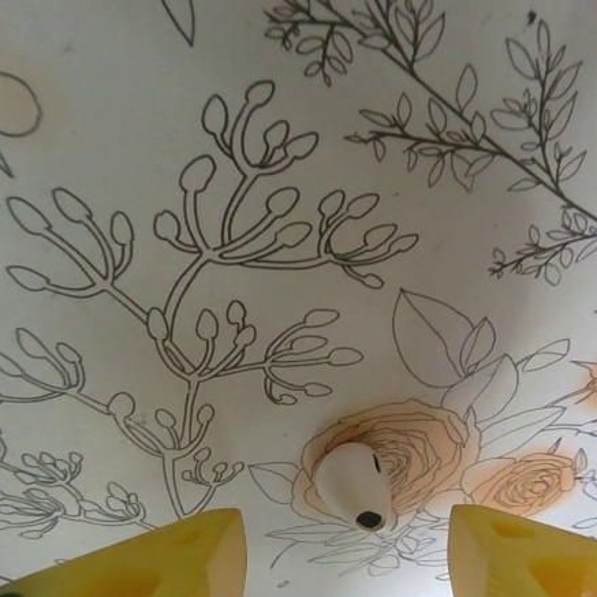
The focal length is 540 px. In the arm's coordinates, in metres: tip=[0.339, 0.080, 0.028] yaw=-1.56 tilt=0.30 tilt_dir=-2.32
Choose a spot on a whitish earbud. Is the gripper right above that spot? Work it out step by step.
Whitish earbud: pixel (351, 478)
Where the gripper would land: (332, 472)
Offset right in the picture: about 0.003 m
Offset up in the picture: about -0.002 m
Picture right, in the arm's axes = (cos(yaw), sin(yaw)) = (cos(-1.56), sin(-1.56)) = (0.011, -1.000)
Picture up, in the arm's axes = (-sin(yaw), cos(yaw)) = (1.000, 0.011)
Move = offset right * picture right + offset up * picture up = 0.003 * (0.011, -1.000) + (-0.002) * (1.000, 0.011) = (-0.002, -0.003) m
Goal = tip + move = (0.339, 0.080) + (-0.002, -0.003) = (0.337, 0.077) m
Distance to move = sqrt((-0.002)^2 + (-0.003)^2) = 0.004 m
Lined up (within 0.02 m)? 0.004 < 0.02, so yes
